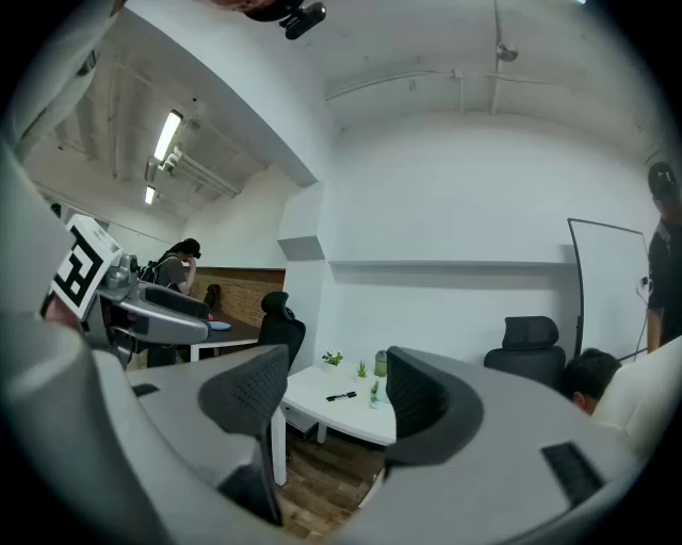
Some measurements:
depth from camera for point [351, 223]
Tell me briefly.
Looking through the camera, point [351, 223] is about 123.2 cm away.
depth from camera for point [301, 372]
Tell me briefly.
Looking through the camera, point [301, 372] is about 78.8 cm away.
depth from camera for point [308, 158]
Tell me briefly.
Looking through the camera, point [308, 158] is about 113.2 cm away.
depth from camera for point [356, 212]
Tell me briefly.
Looking through the camera, point [356, 212] is about 123.8 cm away.
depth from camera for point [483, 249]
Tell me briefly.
Looking through the camera, point [483, 249] is about 79.0 cm away.
